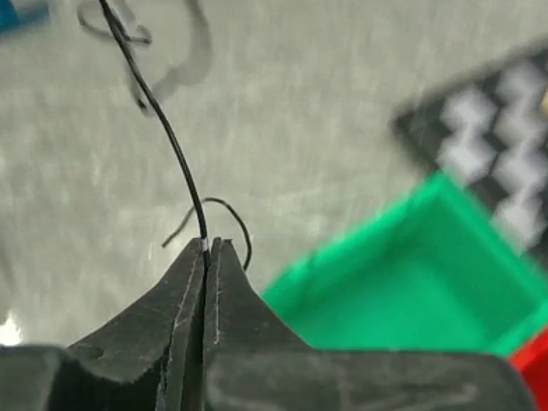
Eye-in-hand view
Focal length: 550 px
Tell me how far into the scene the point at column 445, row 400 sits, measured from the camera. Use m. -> 0.033 meters.
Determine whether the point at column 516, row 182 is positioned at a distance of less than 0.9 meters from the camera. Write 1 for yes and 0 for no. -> 1
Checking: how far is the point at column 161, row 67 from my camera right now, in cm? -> 53.1 centimeters.
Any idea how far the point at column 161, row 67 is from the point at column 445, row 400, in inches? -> 21.0 inches.
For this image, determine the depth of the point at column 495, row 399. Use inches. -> 1.3 inches.
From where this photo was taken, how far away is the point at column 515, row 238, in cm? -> 46.1 centimeters.
